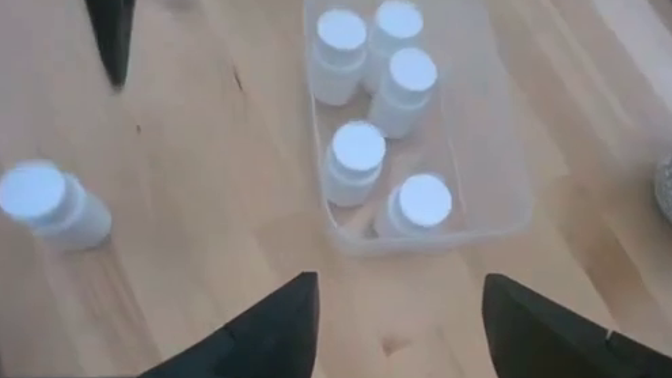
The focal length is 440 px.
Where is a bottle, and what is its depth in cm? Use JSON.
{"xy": [42, 197], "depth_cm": 25.0}
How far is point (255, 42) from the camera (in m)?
0.383
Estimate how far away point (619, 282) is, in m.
0.378
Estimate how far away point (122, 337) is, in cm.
30.2
